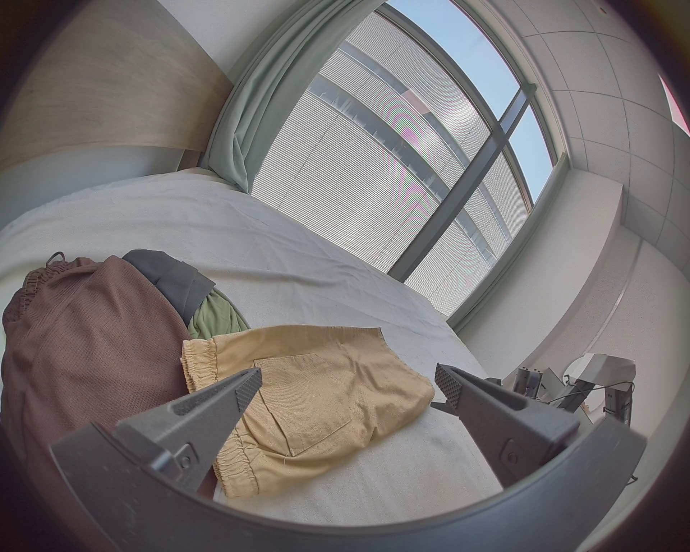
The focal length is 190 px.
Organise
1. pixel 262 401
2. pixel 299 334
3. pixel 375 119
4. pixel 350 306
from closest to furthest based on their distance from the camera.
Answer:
pixel 262 401 → pixel 299 334 → pixel 350 306 → pixel 375 119

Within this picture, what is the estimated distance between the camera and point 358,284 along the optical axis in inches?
31.73

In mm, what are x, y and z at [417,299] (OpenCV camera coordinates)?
(549, 177, 1356)

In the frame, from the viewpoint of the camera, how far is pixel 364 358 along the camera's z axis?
38.2 centimetres

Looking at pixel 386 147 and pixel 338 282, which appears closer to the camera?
pixel 338 282

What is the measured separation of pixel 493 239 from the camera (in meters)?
1.564

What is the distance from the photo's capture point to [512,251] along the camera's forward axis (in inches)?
61.52

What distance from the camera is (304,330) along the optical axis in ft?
0.926

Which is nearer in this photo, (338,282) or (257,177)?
(338,282)

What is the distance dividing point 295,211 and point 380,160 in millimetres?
645

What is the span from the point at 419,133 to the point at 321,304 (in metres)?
1.323

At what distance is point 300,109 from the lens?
80.6 cm

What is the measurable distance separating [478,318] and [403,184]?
1655 mm

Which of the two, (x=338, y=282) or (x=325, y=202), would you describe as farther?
(x=325, y=202)

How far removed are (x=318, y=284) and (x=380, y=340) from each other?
252 millimetres

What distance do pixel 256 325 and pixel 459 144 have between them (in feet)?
5.725

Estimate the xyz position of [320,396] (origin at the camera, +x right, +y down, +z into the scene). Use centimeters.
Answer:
(-3.4, 16.8, 23.1)

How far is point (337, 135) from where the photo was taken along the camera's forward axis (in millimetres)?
937

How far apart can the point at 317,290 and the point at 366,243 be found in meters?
0.918

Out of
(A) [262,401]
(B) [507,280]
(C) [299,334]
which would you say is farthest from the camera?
(B) [507,280]

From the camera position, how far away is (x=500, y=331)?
5.050 ft

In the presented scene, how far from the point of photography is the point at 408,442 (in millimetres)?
267

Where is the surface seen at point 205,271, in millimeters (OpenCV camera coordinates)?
(-267, -9, 305)
